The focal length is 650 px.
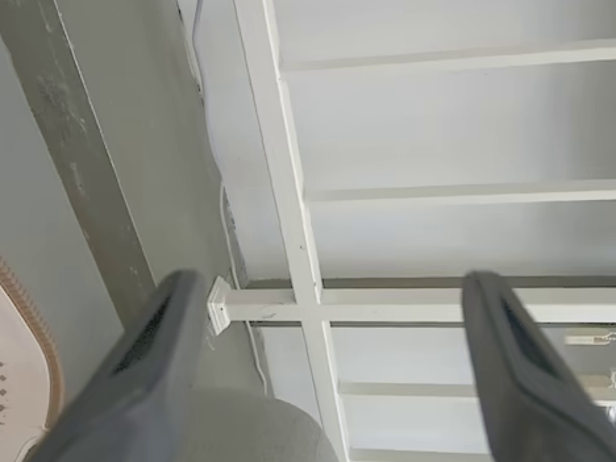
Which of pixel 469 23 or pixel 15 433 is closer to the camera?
pixel 15 433

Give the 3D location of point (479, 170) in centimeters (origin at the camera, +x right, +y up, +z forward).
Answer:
(29.4, 10.4, 110.9)

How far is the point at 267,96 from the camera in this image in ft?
2.710

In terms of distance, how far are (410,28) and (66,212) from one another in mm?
581

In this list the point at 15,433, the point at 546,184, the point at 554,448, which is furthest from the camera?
the point at 546,184

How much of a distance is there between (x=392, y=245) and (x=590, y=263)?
0.349 meters

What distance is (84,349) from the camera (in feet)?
2.691

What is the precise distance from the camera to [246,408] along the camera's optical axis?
735mm

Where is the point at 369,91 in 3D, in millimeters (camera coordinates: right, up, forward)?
(100, 229, 1065)

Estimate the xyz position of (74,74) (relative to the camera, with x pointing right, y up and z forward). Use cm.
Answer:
(-25.6, 17.2, 71.0)

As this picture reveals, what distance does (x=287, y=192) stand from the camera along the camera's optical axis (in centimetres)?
90.3

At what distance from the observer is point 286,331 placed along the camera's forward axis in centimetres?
130.6

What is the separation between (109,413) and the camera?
7.6cm

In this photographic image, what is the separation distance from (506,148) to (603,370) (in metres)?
0.416

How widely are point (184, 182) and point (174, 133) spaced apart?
7.6 cm

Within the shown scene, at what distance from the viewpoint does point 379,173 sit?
1144mm

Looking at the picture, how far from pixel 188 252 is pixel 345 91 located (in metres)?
0.366

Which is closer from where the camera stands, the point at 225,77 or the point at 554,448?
the point at 554,448

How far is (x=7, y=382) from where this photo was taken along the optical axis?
1.758ft

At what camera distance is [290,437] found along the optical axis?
0.712 metres

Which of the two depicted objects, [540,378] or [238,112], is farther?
[238,112]

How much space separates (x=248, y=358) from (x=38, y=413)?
28.44 inches

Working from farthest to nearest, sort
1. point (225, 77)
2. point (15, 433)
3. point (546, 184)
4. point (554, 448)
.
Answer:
point (225, 77) > point (546, 184) > point (15, 433) > point (554, 448)
